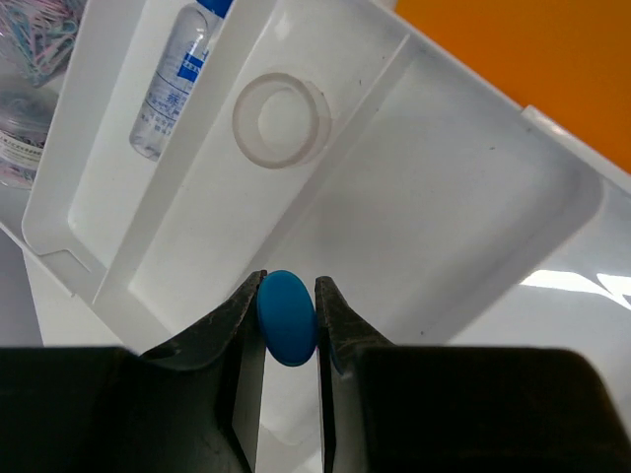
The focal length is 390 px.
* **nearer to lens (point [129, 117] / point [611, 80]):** point [611, 80]
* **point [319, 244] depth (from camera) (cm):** 23
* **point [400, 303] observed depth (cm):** 22
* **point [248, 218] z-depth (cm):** 25
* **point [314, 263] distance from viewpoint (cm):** 24
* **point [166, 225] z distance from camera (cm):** 28
